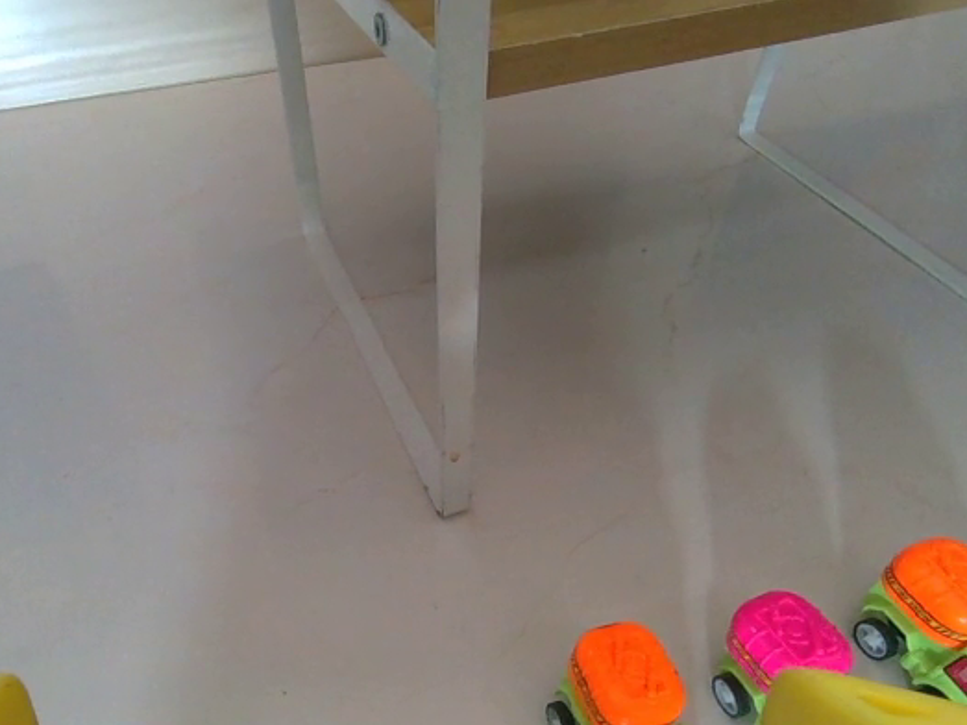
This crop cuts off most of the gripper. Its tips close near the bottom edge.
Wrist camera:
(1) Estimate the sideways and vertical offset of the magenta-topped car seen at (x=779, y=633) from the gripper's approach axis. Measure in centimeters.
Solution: right: 10.8 / down: 6.4
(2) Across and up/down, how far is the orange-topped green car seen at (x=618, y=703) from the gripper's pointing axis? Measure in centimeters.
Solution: right: 5.9 / down: 7.1
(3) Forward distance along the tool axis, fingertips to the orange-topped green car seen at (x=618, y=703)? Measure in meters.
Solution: 0.071
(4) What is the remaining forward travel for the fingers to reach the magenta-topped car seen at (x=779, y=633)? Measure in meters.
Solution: 0.089
